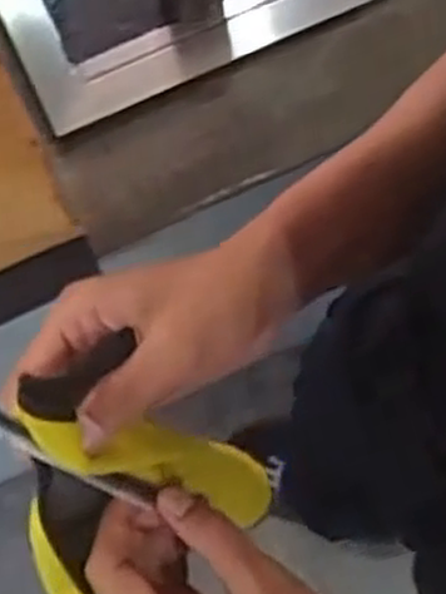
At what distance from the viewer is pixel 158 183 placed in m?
0.808

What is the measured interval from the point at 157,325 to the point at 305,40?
497 mm

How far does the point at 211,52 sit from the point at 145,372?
1.611ft

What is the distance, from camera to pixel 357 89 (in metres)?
0.827

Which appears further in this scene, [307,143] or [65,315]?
[307,143]

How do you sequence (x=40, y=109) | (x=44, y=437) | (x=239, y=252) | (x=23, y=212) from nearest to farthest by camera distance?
(x=44, y=437) → (x=239, y=252) → (x=23, y=212) → (x=40, y=109)

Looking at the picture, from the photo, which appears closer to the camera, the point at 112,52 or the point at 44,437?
the point at 44,437

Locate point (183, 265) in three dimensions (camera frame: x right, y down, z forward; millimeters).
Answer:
(-19, -16, 439)

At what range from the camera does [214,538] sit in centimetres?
42.9

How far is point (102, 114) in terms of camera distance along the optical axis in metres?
0.813

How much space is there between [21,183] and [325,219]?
255 millimetres

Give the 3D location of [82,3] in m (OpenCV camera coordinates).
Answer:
(-0.132, -0.276, 0.840)

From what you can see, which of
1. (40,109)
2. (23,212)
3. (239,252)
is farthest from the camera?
(40,109)

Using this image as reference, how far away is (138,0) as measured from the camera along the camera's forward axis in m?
0.839

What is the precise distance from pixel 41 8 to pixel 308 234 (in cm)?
51.3

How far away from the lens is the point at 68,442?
0.394 m

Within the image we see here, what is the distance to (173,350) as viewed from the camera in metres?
0.409

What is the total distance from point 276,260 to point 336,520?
3.871 feet

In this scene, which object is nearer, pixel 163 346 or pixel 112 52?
pixel 163 346

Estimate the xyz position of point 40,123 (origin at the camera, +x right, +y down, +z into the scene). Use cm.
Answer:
(-16.3, -15.5, 80.8)

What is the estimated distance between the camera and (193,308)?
417mm

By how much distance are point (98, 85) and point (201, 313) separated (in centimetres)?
45.7

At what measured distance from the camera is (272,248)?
44.0 centimetres
